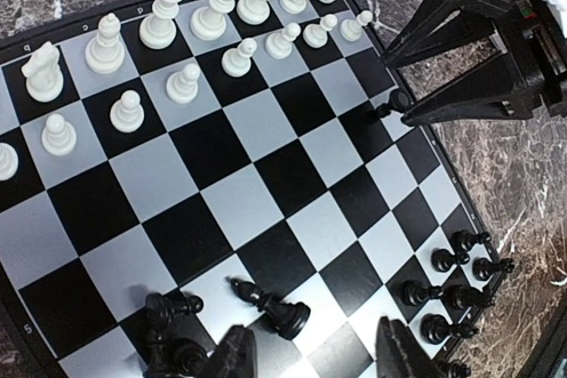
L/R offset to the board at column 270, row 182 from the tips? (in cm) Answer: Left 2.2 cm
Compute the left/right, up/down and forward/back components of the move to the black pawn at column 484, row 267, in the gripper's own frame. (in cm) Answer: Right 12.0 cm, down 10.0 cm, forward 12.4 cm
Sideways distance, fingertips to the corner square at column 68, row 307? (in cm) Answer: Left 10.1 cm
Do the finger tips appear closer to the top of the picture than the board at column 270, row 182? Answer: No
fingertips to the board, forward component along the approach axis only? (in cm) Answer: About 10.6 cm
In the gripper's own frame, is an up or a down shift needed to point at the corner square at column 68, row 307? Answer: Down
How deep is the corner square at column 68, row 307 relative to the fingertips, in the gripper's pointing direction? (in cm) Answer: About 2.5 cm
